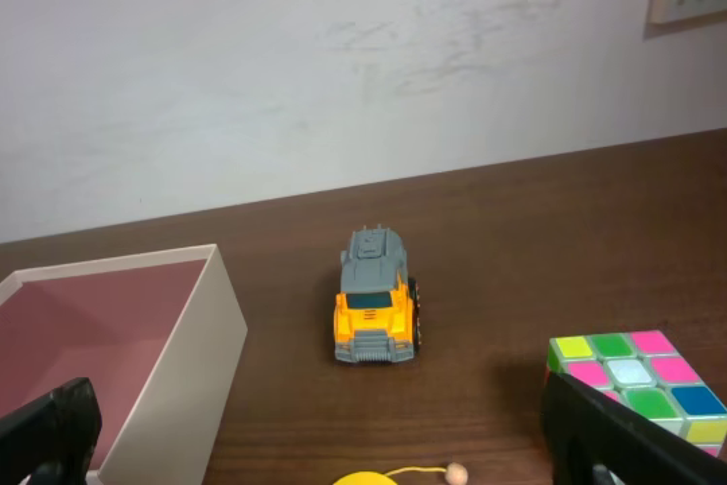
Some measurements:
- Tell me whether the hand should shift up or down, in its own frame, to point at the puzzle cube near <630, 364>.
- Go down.
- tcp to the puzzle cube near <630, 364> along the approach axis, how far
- Estimated 104 mm.
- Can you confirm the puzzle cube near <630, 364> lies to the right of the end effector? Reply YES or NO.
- YES.
